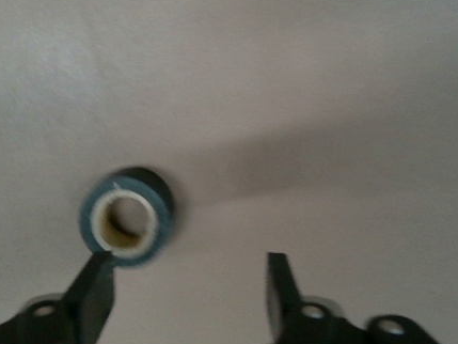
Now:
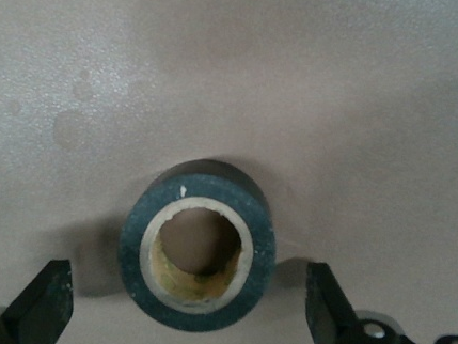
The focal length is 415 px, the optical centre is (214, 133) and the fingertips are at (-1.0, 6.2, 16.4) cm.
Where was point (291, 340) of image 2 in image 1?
[187, 281]
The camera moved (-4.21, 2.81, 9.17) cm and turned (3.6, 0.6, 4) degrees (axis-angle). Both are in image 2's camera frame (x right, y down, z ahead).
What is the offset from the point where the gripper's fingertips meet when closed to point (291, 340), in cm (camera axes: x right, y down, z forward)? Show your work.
Same point in image 1: (187, 281)
Lens distortion: small
With the camera's turn undone = (187, 281) rotated by (-3.6, -0.6, -4) degrees = (193, 313)
Disparity in x = 193 - 291 = -98 px
Pixels from centre = 193 - 214 = -21 px
Depth = (focal length · move right - pixels from centre · move ahead) / disparity = (415 · (-4.21) - (-21) · 9.17) / (-98) = (-1747.15 - (-192.57)) / (-98) = -1554.58 / (-98) = 15.9 cm
Right of the camera = (x - centre x) · depth / focal length = (291 - 214) · 15.9 / 415 = 3.0 cm
Down from the camera = (y - centre y) · depth / focal length = (340 - 133) · 15.9 / 415 = 7.9 cm
From the fingertips = (right, down, depth) - fingertips = (3.0, 7.9, 15.9) - (-1.0, 6.2, 16.4) = (4.0, 1.7, -0.5) cm
Between the fingers? maybe
